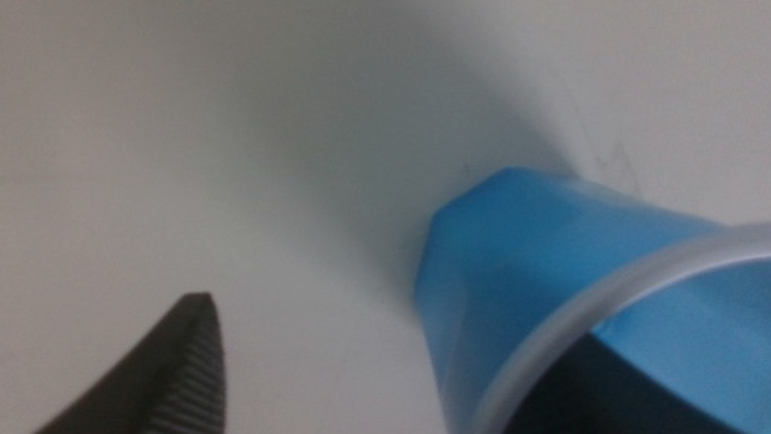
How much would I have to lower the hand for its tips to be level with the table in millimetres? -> 33
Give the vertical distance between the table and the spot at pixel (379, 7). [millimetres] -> 0
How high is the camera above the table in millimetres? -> 142
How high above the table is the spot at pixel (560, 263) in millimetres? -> 16
